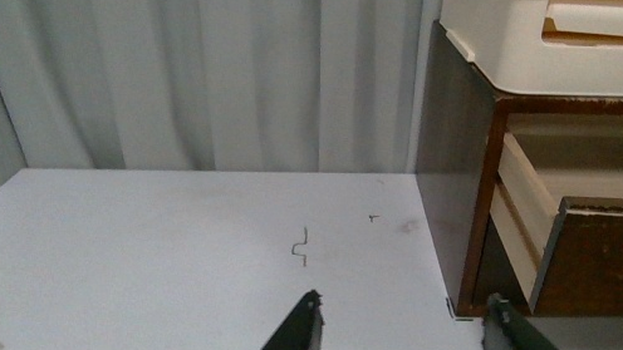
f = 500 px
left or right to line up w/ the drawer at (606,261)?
right
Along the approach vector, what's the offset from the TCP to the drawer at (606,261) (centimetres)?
Looks like 13.9 cm.
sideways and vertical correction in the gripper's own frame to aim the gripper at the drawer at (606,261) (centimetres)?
Move 13.2 cm to the right and 10.0 cm down.
